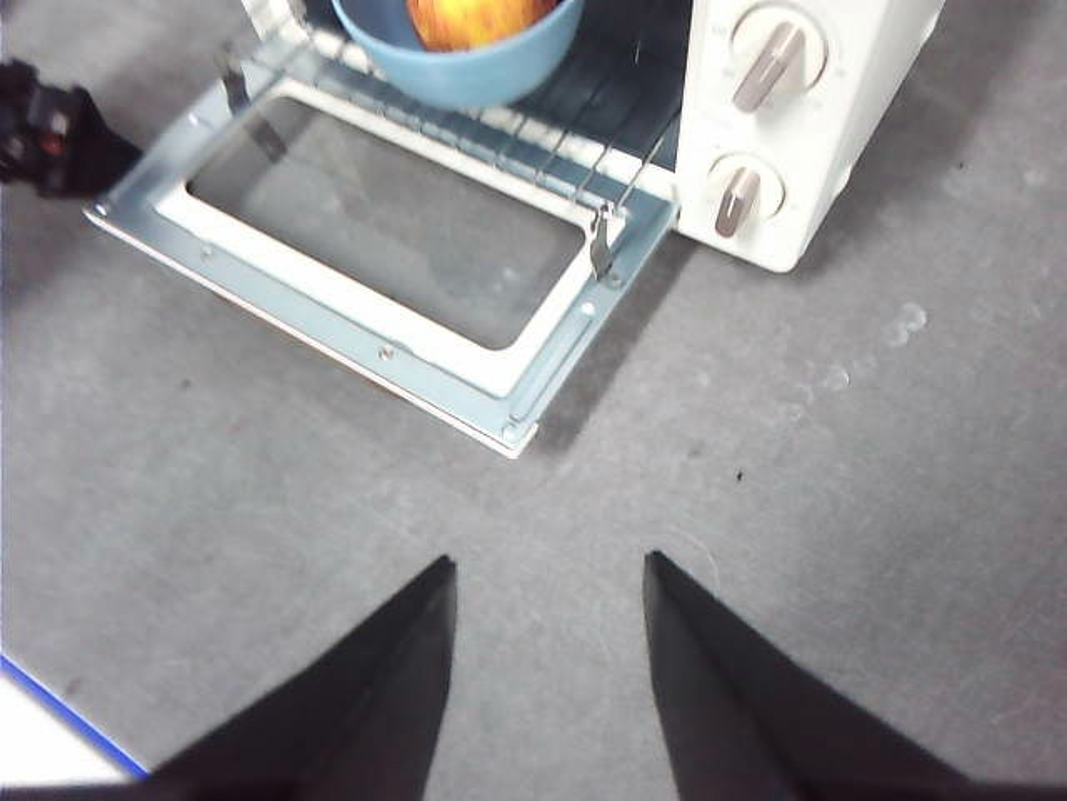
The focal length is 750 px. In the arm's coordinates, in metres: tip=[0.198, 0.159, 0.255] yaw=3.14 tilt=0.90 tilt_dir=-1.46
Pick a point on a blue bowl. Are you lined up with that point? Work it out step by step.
Blue bowl: pixel (497, 74)
Spot straight below the gripper: (615, 735)
Gap right in the image ≈ -0.037 m
Gap up in the image ≈ 0.257 m
Image right, in the arm's axes = (cos(yaw), sin(yaw)) = (cos(3.14), sin(3.14)) = (-1.000, 0.002)
Image up, in the arm's axes = (-sin(yaw), cos(yaw)) = (-0.002, -1.000)
Move = gap right * image right + gap up * image up = -0.037 * (-1.000, 0.002) + 0.257 * (-0.002, -1.000) = (0.036, -0.257) m
Goal = tip + move = (0.198, 0.159) + (0.036, -0.257) = (0.234, -0.098) m
Length of the move = sqrt(0.036^2 + (-0.257)^2) = 0.260 m
Lined up (within 0.02 m)? 0.260 >= 0.02, so no
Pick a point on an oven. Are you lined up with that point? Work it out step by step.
Oven: pixel (450, 251)
Spot straight below the gripper: (615, 735)
Gap right in the image ≈ -0.087 m
Gap up in the image ≈ 0.262 m
Image right, in the arm's axes = (cos(yaw), sin(yaw)) = (cos(3.14), sin(3.14)) = (-1.000, 0.002)
Image up, in the arm's axes = (-sin(yaw), cos(yaw)) = (-0.002, -1.000)
Move = gap right * image right + gap up * image up = -0.087 * (-1.000, 0.002) + 0.262 * (-0.002, -1.000) = (0.086, -0.262) m
Goal = tip + move = (0.198, 0.159) + (0.086, -0.262) = (0.284, -0.103) m
Length of the move = sqrt(0.086^2 + (-0.262)^2) = 0.276 m
Lined up (within 0.02 m)? 0.276 >= 0.02, so no
